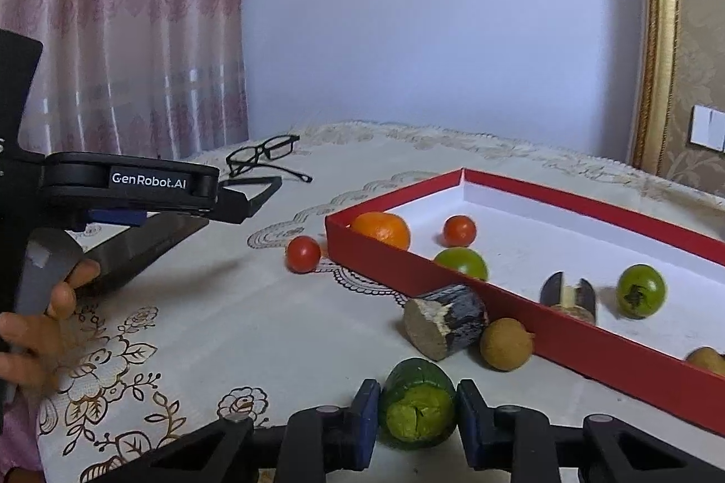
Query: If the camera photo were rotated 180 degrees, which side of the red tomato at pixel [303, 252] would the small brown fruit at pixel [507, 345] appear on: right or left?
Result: left
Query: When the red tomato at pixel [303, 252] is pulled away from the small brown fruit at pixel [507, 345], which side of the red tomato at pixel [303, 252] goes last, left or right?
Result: right
